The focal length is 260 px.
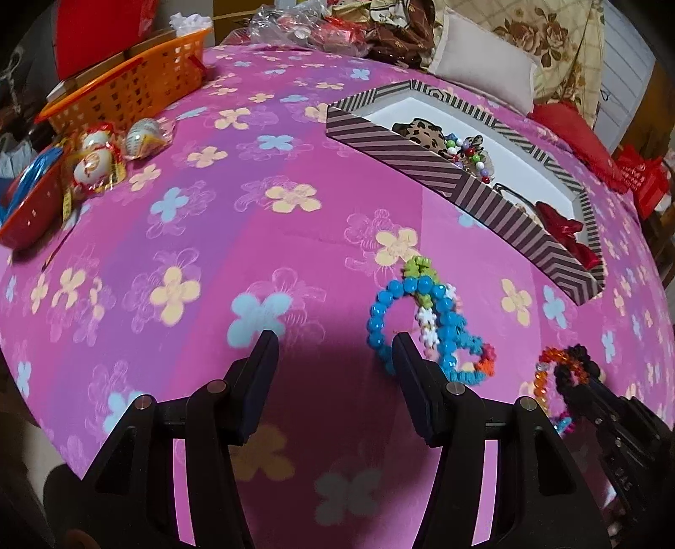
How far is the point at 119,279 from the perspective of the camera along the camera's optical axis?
0.481 ft

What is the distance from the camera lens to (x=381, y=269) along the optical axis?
0.171 meters

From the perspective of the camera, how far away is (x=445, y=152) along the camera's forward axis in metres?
0.211

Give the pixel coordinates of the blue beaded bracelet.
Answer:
(446, 333)

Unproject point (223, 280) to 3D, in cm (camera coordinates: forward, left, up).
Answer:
(15.6, 7.1, -0.3)

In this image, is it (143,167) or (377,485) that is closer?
(377,485)

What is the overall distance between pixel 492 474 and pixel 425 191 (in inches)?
9.15

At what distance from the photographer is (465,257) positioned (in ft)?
0.604

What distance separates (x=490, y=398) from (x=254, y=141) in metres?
0.304

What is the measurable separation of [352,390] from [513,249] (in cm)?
18.8

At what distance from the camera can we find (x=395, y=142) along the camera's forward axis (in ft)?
0.673

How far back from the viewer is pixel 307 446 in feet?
0.371

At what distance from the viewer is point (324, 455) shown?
0.364 feet

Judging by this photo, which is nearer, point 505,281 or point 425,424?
point 425,424

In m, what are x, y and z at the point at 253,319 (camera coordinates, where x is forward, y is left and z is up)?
(0.145, 0.047, -0.025)

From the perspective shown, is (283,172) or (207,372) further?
(283,172)

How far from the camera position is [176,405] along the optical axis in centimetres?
6.9

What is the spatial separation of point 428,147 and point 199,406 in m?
0.254
